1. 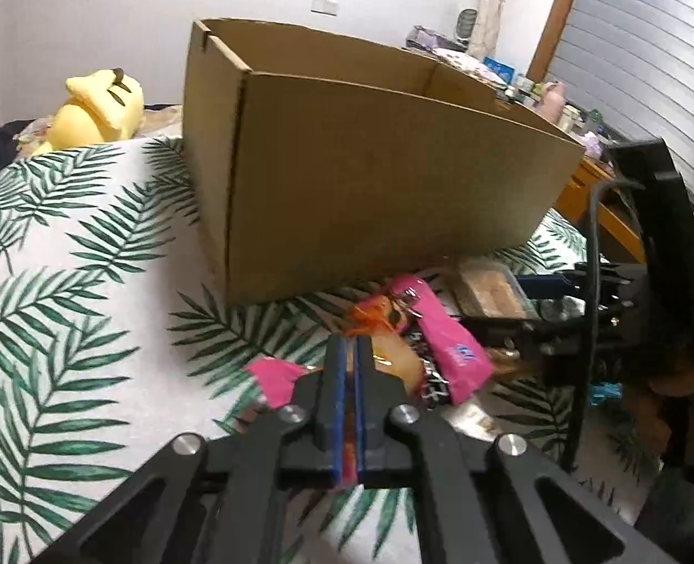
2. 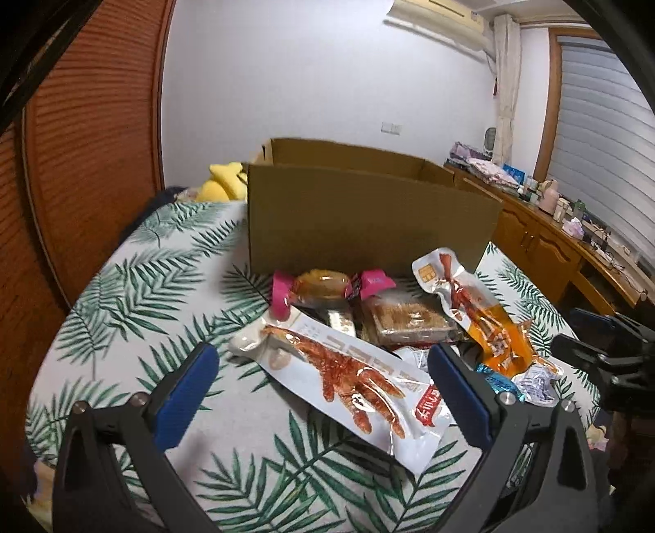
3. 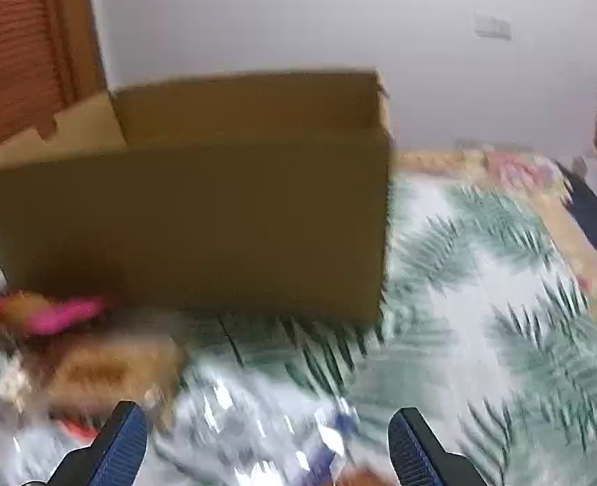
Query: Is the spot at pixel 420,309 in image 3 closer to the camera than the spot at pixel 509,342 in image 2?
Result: no
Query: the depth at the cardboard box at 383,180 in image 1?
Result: 154 millimetres
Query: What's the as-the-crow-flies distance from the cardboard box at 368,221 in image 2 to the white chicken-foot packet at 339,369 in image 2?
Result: 150 millimetres
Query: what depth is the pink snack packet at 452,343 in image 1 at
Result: 166 millimetres
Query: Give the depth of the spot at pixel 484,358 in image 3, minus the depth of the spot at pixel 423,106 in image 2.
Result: -1464 millimetres
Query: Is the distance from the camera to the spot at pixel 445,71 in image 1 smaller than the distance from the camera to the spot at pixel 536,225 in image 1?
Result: no
